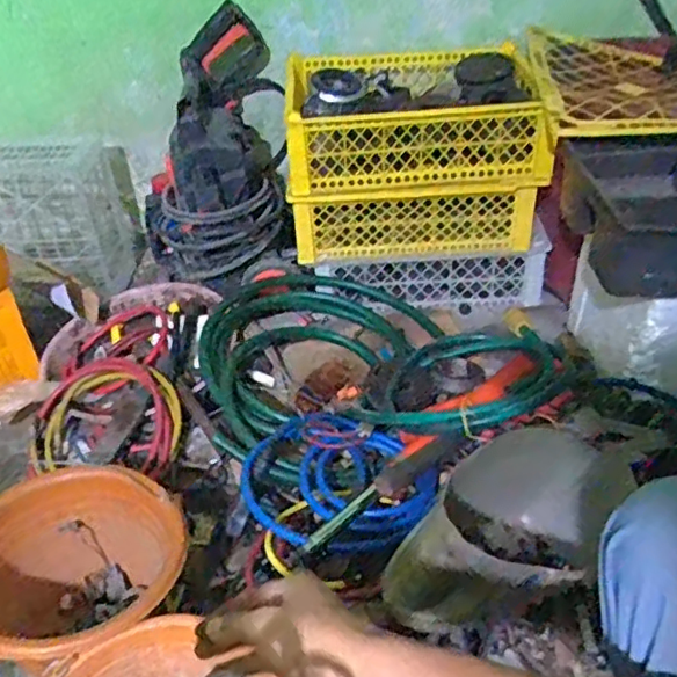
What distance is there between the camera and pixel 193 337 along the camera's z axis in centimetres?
114.1

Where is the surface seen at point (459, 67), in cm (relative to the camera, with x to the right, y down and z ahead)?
(21.4, -47.8, 122.0)

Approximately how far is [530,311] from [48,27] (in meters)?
1.028

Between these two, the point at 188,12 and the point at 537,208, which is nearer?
the point at 537,208

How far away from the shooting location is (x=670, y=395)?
102.7 centimetres

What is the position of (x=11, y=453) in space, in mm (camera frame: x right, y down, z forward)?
(-514, 181, 1085)

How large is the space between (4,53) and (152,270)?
47.9cm

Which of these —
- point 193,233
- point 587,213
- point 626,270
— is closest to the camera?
point 626,270

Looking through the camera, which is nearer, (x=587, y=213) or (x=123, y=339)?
(x=587, y=213)

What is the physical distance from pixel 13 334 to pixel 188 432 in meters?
0.337

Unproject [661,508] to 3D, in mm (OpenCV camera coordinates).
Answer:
(197, 104, 423)

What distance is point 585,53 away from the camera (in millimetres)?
1176

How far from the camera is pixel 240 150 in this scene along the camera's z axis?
1166 mm

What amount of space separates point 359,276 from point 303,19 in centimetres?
47.4

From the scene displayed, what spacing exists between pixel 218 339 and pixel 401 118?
18.33 inches

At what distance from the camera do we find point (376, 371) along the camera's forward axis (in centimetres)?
106.3

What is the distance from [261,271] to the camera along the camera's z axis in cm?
125.3

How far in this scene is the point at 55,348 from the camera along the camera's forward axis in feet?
3.918

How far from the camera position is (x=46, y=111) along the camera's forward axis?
1.315m

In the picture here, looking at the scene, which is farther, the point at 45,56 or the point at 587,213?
the point at 45,56

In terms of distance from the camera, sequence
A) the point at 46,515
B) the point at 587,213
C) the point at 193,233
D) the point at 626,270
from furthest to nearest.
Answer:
the point at 193,233, the point at 587,213, the point at 626,270, the point at 46,515

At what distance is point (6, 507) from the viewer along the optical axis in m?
0.797

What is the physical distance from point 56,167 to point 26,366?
1.236 feet
